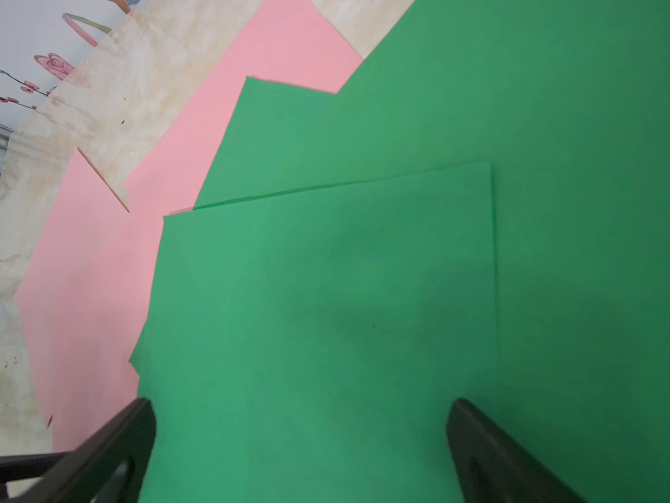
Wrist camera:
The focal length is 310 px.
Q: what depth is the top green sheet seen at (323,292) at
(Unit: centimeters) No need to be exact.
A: 13 centimeters, roughly.
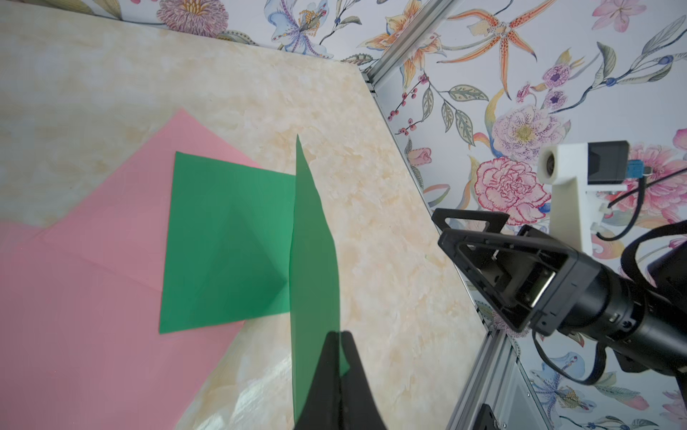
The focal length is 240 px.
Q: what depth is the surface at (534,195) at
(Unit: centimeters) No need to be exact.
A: 52 centimeters, roughly.
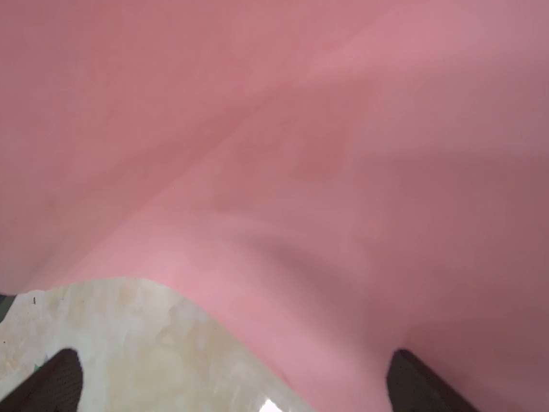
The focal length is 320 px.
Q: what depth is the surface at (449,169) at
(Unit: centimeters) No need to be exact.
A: 10 centimeters, roughly.
